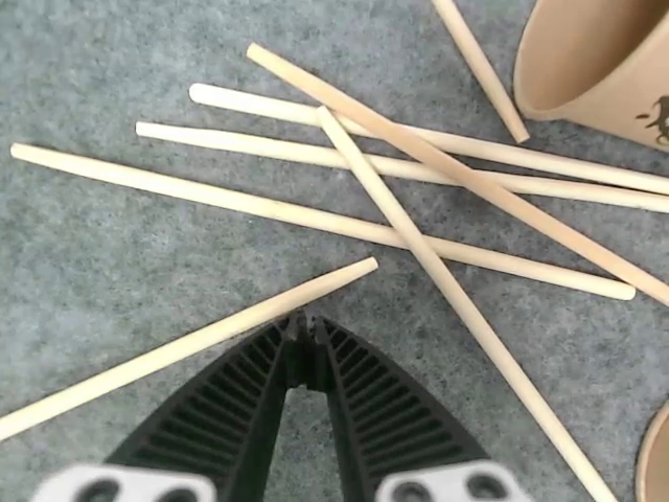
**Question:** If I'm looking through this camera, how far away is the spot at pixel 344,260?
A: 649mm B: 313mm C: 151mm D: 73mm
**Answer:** C

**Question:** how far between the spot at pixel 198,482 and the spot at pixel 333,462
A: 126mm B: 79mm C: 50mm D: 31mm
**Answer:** B

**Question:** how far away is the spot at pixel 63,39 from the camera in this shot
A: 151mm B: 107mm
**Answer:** A

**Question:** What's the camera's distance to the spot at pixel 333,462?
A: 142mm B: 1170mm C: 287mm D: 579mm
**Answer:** A

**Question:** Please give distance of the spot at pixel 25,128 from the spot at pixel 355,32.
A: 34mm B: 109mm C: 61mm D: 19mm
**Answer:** B

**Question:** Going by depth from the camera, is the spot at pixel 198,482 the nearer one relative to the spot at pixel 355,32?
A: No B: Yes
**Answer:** B

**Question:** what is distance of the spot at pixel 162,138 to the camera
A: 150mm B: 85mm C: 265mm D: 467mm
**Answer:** A

